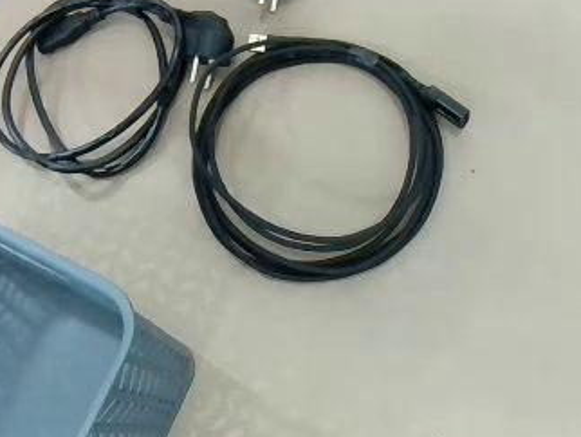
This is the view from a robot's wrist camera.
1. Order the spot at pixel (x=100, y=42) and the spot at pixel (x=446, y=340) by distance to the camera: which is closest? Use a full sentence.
Between the spot at pixel (x=446, y=340) and the spot at pixel (x=100, y=42), the nearer to the camera turns out to be the spot at pixel (x=446, y=340).
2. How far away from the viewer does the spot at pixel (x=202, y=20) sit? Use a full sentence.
Relative to the camera, the spot at pixel (x=202, y=20) sits at a depth of 17.3 inches.
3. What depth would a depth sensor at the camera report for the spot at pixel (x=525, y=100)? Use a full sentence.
As far as I can tell, the spot at pixel (x=525, y=100) is 16.5 inches from the camera.
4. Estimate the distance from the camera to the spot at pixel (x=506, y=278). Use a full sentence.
From the viewpoint of this photo, the spot at pixel (x=506, y=278) is 15.2 inches away.
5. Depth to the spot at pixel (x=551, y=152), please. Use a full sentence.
In camera coordinates, the spot at pixel (x=551, y=152) has a depth of 16.0 inches.
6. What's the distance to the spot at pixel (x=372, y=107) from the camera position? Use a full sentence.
The distance from the camera to the spot at pixel (x=372, y=107) is 17.1 inches.
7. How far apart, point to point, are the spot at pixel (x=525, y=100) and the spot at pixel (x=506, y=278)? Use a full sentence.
The direct distance between the spot at pixel (x=525, y=100) and the spot at pixel (x=506, y=278) works out to 4.9 inches.
